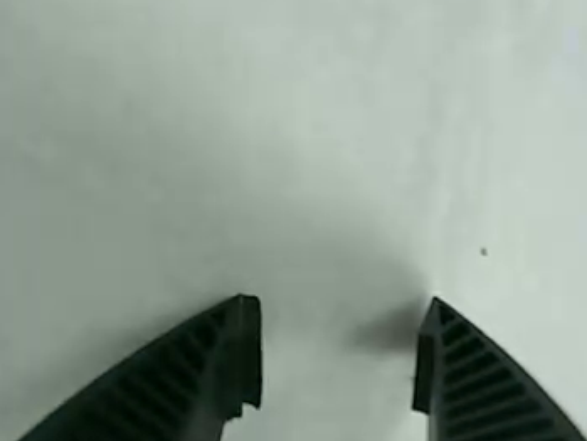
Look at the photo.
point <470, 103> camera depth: 0.119 metres
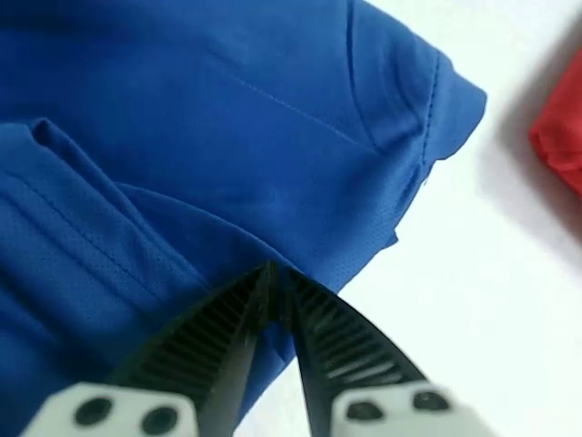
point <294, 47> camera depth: 0.147 metres
